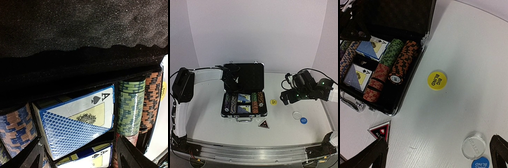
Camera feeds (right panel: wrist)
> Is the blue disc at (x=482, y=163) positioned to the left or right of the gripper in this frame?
From what I can see, right.
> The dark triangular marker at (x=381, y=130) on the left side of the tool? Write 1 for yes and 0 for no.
1
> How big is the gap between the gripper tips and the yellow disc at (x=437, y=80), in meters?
approx 0.227 meters
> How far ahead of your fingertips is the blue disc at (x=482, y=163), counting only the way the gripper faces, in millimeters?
Close to 71 millimeters.
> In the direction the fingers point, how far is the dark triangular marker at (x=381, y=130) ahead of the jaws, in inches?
It's 4.9 inches.
